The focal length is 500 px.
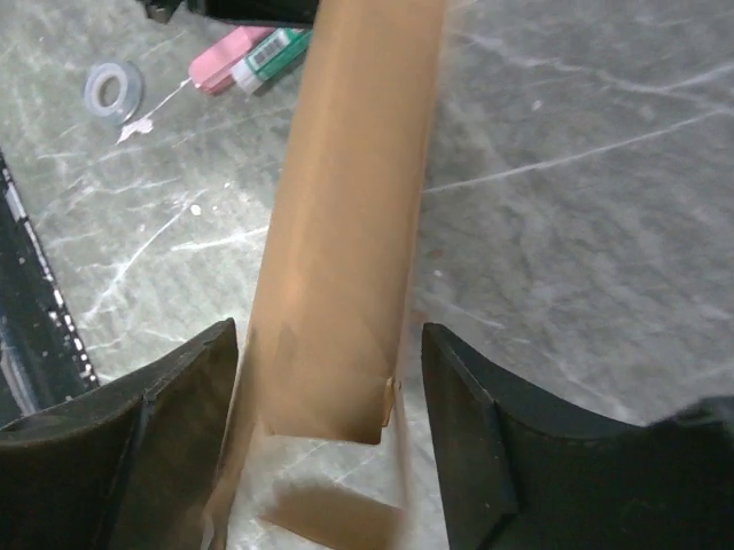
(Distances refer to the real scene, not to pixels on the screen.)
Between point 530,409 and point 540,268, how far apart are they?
0.206 meters

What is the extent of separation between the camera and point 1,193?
1.294ft

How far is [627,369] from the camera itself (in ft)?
0.848

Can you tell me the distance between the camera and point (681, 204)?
255 millimetres

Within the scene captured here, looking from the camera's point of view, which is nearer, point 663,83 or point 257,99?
point 663,83

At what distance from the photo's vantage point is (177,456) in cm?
9.3

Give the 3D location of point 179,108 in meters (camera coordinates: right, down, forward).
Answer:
(-0.133, -0.118, 0.347)

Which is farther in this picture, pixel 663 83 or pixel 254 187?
pixel 254 187

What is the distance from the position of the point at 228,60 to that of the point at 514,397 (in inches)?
12.06

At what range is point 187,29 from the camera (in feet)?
1.143

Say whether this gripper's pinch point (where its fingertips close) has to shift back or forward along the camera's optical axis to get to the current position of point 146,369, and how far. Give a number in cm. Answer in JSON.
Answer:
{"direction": "back", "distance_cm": 4.6}

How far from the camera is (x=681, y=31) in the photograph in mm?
258

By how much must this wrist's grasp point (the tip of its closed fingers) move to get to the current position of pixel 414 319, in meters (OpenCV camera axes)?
(0.039, 0.008, 0.143)

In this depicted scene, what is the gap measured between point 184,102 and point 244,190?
8.4 cm

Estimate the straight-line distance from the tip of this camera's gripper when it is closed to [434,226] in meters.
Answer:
0.157

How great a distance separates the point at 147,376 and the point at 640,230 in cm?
24.9

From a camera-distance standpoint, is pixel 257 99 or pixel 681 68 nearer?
pixel 681 68

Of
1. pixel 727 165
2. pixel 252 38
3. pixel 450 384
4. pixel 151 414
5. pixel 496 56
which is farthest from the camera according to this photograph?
pixel 252 38

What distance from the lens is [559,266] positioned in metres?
0.270

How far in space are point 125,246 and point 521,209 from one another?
0.894ft

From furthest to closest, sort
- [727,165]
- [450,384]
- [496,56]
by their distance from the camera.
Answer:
[496,56], [727,165], [450,384]

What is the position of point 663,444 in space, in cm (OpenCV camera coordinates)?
(2.4, 1.4, 4.0)

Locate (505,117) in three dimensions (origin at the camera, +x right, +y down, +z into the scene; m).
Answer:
(0.078, -0.089, 0.282)

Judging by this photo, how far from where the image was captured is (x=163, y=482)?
87 millimetres

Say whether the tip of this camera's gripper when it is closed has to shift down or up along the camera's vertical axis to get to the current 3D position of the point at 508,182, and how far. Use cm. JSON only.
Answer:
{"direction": "up", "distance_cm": 6.9}

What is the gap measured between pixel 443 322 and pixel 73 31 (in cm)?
36.4

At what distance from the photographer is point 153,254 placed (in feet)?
1.141
